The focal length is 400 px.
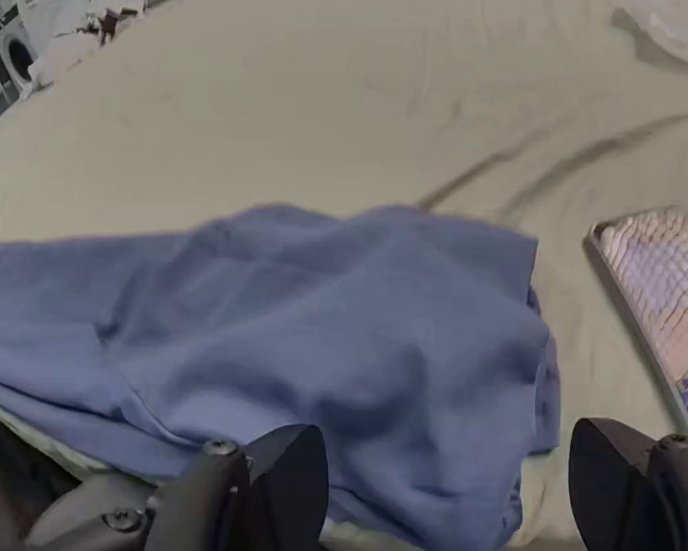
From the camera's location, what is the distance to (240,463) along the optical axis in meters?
0.098

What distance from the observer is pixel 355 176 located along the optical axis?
0.269 m

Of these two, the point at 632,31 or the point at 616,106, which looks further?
the point at 632,31

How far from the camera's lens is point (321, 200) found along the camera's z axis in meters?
0.261

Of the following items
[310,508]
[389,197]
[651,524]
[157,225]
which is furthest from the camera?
[157,225]

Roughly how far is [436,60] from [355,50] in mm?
100

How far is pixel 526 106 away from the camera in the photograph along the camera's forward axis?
0.903ft

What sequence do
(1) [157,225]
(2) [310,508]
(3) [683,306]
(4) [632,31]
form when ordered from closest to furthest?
(2) [310,508]
(3) [683,306]
(1) [157,225]
(4) [632,31]

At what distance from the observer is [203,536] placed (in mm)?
78

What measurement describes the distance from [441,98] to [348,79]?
103mm

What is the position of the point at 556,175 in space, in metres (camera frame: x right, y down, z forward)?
(0.137, -0.066, 0.226)

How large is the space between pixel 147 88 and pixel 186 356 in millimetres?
445

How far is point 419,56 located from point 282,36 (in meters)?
0.225

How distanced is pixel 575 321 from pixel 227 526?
17.2 centimetres

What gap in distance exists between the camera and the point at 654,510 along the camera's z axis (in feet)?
0.206

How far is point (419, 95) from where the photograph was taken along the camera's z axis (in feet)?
1.027

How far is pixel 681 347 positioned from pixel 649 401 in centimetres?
3.3

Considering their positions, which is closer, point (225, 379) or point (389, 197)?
point (225, 379)

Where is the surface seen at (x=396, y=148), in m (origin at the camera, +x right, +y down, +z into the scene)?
(0.036, -0.092, 0.275)

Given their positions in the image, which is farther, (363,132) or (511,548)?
(363,132)

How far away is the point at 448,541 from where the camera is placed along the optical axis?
0.389 ft

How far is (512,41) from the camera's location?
13.78 inches

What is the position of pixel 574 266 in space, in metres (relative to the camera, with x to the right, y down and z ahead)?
(0.123, -0.004, 0.187)
